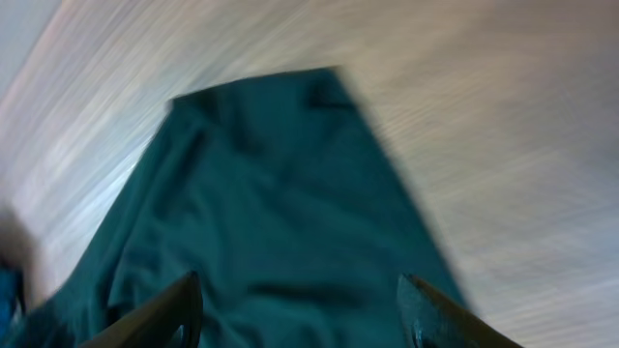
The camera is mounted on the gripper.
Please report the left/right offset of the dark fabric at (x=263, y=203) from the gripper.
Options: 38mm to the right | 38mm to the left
38mm to the left
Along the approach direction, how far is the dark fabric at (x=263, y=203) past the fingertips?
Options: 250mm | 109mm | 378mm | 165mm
165mm
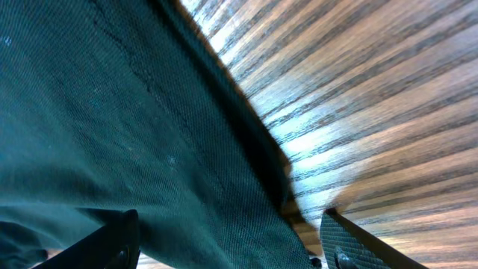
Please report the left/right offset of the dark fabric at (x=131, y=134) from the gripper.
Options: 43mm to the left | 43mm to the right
43mm to the left
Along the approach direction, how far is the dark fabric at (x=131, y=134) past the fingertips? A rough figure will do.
17mm
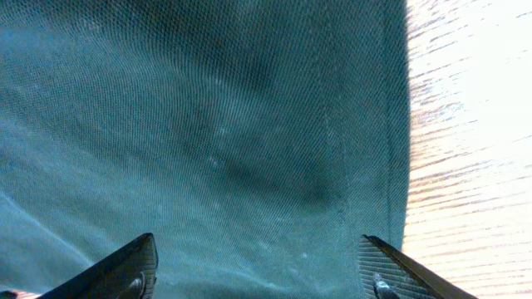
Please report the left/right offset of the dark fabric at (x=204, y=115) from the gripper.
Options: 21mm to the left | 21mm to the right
21mm to the left
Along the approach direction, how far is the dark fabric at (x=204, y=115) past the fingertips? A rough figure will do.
18mm
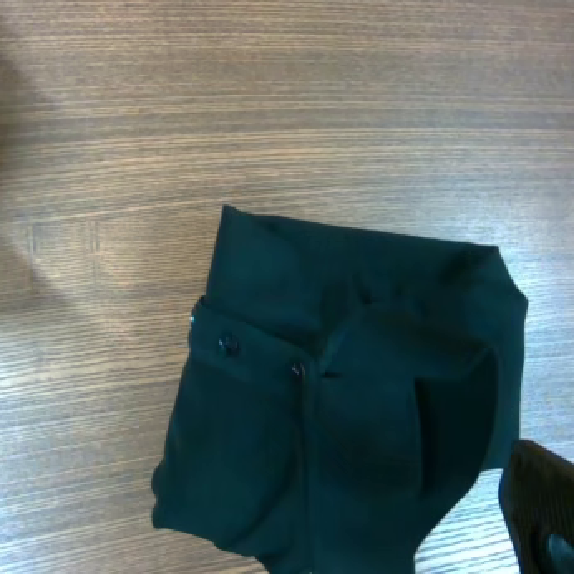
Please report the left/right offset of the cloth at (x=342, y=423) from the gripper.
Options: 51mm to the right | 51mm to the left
51mm to the right
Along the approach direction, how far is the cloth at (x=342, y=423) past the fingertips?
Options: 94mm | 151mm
151mm
